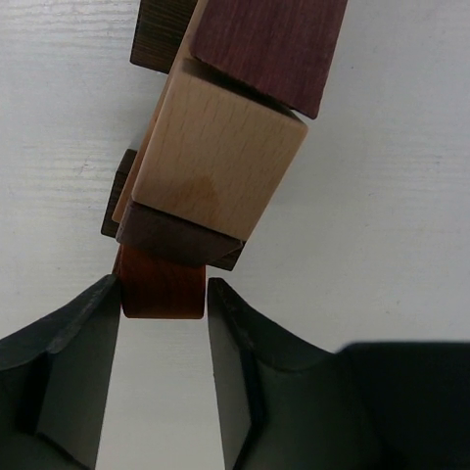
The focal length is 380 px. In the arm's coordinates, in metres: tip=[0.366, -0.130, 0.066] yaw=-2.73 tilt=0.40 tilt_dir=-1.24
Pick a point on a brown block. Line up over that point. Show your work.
Brown block: pixel (272, 44)
Going straight down, the gripper lands at: (164, 284)
Gap right in the picture ≈ 0.025 m
Gap up in the picture ≈ 0.084 m
Picture right, in the arm's axes = (cos(yaw), sin(yaw)) = (cos(-2.73), sin(-2.73)) = (-0.916, -0.400)
Picture up, in the arm's axes = (-sin(yaw), cos(yaw)) = (0.400, -0.916)
Move = gap right × picture right + gap up × picture up = 0.025 × (-0.916, -0.400) + 0.084 × (0.400, -0.916) = (0.011, -0.087) m
Goal = tip + move = (0.366, -0.130) + (0.011, -0.087) = (0.377, -0.217) m
Distance to move = √(0.011² + (-0.087)²) = 0.088 m
Lined up before the move (within 0.02 m)? 0.088 ≥ 0.02, so no
